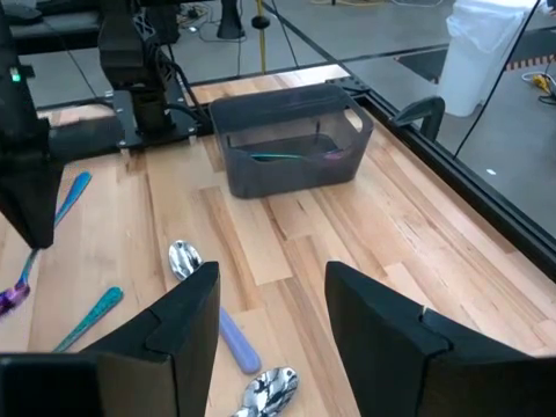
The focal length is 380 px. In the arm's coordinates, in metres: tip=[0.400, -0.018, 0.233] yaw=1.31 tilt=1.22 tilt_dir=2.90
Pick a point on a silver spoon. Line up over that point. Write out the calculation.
Silver spoon: at (184, 260)
Where the gripper would land: below the image
Gap right in the image ≈ -0.085 m
Gap up in the image ≈ 0.202 m
Image right, in the arm's axes = (cos(yaw), sin(yaw)) = (cos(1.31), sin(1.31)) = (0.258, 0.966)
Image up, in the arm's axes = (-sin(yaw), cos(yaw)) = (-0.966, 0.258)
Move = gap right × image right + gap up × image up = -0.085 × (0.258, 0.966) + 0.202 × (-0.966, 0.258) = (-0.217, -0.030) m
Goal = tip + move = (0.400, -0.018) + (-0.217, -0.030) = (0.183, -0.048) m
Length of the move = √((-0.217)² + (-0.030)²) = 0.219 m
Lined up before moving (within 0.02 m)? 0.219 ≥ 0.02, so no
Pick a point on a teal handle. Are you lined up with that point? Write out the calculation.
Teal handle: at (112, 295)
Where the gripper would land: below the image
Gap right in the image ≈ -0.159 m
Gap up in the image ≈ 0.169 m
Image right, in the arm's axes = (cos(yaw), sin(yaw)) = (cos(1.31), sin(1.31)) = (0.258, 0.966)
Image up, in the arm's axes = (-sin(yaw), cos(yaw)) = (-0.966, 0.258)
Move = gap right × image right + gap up × image up = -0.159 × (0.258, 0.966) + 0.169 × (-0.966, 0.258) = (-0.204, -0.110) m
Goal = tip + move = (0.400, -0.018) + (-0.204, -0.110) = (0.196, -0.128) m
Length of the move = √((-0.204)² + (-0.110)²) = 0.232 m
Lined up (within 0.02 m)? 0.232 ≥ 0.02, so no
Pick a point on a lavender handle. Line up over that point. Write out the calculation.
Lavender handle: at (243, 353)
Where the gripper would land: below the image
Gap right in the image ≈ -0.022 m
Gap up in the image ≈ 0.102 m
Image right, in the arm's axes = (cos(yaw), sin(yaw)) = (cos(1.31), sin(1.31)) = (0.258, 0.966)
Image up, in the arm's axes = (-sin(yaw), cos(yaw)) = (-0.966, 0.258)
Move = gap right × image right + gap up × image up = -0.022 × (0.258, 0.966) + 0.102 × (-0.966, 0.258) = (-0.104, 0.005) m
Goal = tip + move = (0.400, -0.018) + (-0.104, 0.005) = (0.296, -0.013) m
Length of the move = √((-0.104)² + 0.005²) = 0.104 m
Lined up before moving (within 0.02 m)? 0.104 ≥ 0.02, so no
